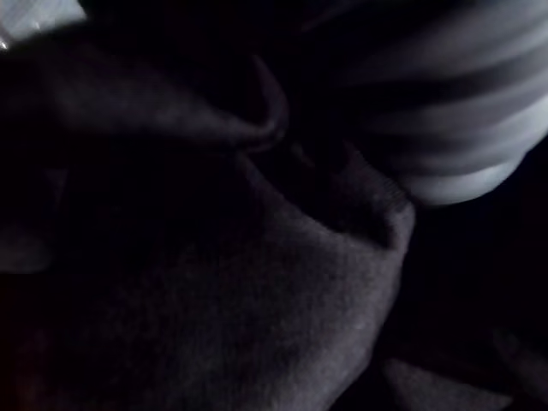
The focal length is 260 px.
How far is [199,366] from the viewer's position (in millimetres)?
63

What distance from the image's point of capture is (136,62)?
0.204 feet

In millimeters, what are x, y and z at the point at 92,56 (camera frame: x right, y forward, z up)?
(-45, 62, 38)

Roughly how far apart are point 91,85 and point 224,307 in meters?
0.062

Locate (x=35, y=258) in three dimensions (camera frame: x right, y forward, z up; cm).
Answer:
(-6.1, 6.4, -1.1)

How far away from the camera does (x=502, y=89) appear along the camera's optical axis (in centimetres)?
4.1

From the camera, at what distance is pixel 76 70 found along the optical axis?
6.0 cm

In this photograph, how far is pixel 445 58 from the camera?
0.039m

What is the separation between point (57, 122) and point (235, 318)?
0.063 metres

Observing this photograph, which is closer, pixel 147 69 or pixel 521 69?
pixel 521 69

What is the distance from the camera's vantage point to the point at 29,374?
0.186 feet

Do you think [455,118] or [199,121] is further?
[199,121]

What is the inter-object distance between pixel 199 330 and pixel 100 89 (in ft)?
0.207

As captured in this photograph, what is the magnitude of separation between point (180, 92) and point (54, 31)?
3.7 cm

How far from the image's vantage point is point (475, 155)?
54 mm

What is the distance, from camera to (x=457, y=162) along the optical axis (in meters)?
0.056

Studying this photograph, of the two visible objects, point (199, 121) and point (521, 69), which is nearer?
point (521, 69)

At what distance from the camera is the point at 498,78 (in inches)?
1.55

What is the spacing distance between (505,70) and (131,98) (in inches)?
2.95

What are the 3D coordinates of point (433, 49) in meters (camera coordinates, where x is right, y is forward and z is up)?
(0.024, 0.039, 0.025)
